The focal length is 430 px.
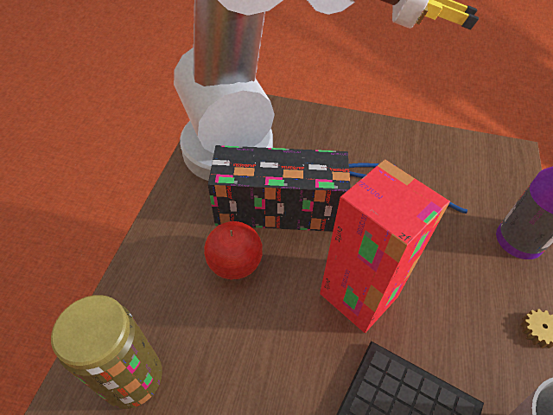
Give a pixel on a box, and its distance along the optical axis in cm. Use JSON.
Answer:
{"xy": [277, 187], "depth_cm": 52.9}

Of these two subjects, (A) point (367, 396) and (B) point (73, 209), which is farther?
(B) point (73, 209)

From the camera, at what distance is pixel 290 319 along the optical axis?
1.707 ft

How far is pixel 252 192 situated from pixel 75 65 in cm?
169.6

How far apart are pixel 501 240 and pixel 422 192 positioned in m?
0.270

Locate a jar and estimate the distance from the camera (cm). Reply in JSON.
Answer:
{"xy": [107, 351], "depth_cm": 34.8}

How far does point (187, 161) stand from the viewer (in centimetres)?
64.9

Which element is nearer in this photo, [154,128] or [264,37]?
[154,128]

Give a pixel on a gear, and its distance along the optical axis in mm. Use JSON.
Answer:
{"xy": [538, 328], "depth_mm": 503}

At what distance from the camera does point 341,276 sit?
470 millimetres

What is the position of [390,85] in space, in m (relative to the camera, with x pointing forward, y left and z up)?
(1.818, -0.484, 0.520)

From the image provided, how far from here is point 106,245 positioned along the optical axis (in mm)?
1319

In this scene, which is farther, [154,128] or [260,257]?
[154,128]

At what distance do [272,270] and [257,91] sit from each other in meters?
0.233

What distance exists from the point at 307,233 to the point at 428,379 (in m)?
0.235

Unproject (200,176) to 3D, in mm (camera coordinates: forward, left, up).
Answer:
(650, 116, 47)

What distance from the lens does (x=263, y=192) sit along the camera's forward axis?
537mm

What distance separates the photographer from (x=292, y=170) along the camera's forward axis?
54.6cm

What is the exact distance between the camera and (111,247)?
4.309 ft

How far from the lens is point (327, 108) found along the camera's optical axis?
2.487 ft
